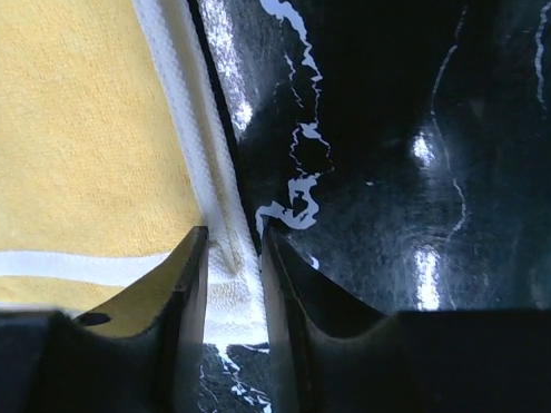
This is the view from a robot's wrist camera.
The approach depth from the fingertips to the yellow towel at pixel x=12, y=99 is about 33 millimetres.
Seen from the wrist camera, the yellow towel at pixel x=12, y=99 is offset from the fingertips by 73 millimetres left.
